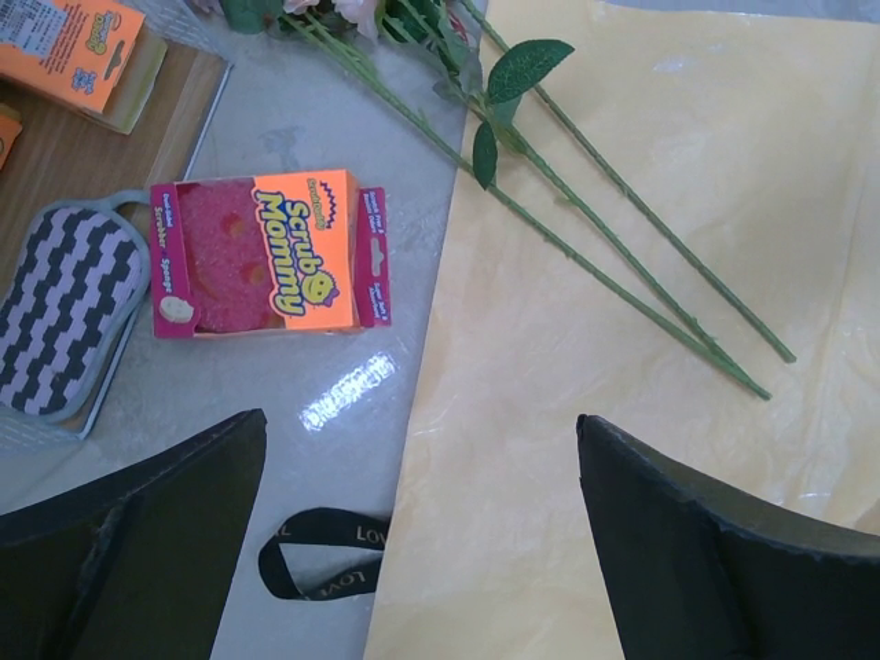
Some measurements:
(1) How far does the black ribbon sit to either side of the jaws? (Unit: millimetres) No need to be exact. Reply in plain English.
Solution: Roughly 69 millimeters left.
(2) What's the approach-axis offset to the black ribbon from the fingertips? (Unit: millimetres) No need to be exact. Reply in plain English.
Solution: Something like 67 millimeters.
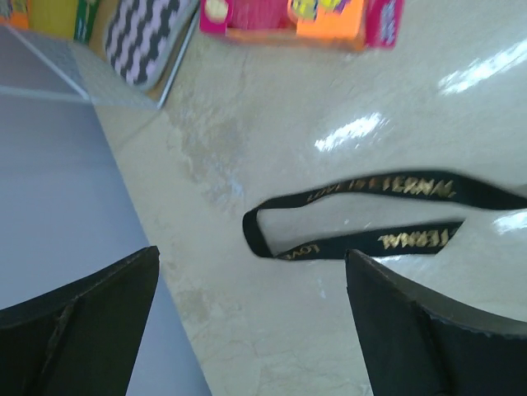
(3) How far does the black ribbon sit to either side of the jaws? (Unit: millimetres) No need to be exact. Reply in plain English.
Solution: Roughly 135 millimeters right.
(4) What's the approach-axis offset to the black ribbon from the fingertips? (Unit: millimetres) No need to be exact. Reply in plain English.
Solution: Something like 85 millimeters.
